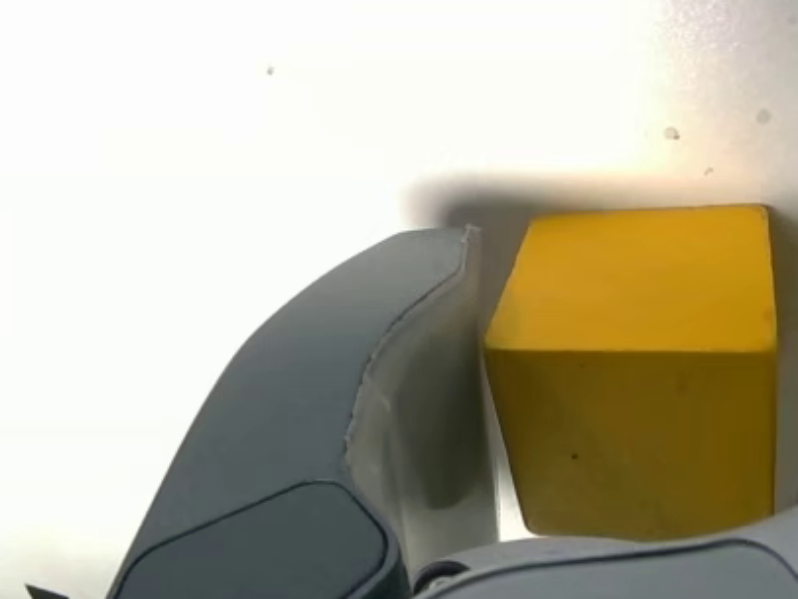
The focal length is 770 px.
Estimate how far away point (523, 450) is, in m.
0.117
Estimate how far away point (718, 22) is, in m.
0.113
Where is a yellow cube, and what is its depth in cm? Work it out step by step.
Position in the image: (647, 377)
Opposite edges: (490, 381), (777, 369)
Span in pixels = √((777 - 490)² + (381 - 369)²) = 287 px
Physical span ≈ 3.9 cm
Depth = focal length · physical span / span in pixels = 770 · 3.9 / 287 = 10.5 cm
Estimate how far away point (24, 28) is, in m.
0.148
